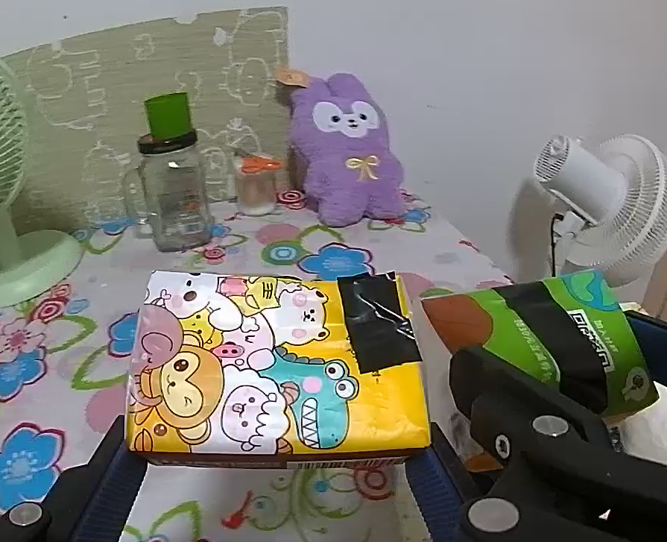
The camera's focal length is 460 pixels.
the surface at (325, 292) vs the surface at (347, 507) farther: the surface at (347, 507)
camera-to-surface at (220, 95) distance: 23 inches
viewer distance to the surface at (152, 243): 22 inches
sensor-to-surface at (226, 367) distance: 4 inches
